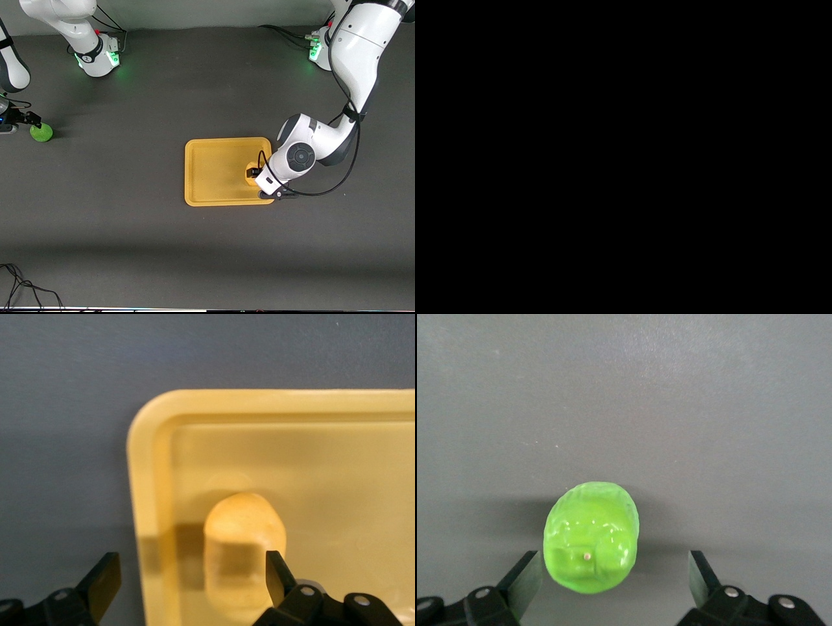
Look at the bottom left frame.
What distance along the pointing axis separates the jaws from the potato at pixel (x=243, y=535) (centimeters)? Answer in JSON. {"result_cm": 1.0}
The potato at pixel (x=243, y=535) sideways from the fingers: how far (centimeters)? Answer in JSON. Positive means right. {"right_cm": 3.4}
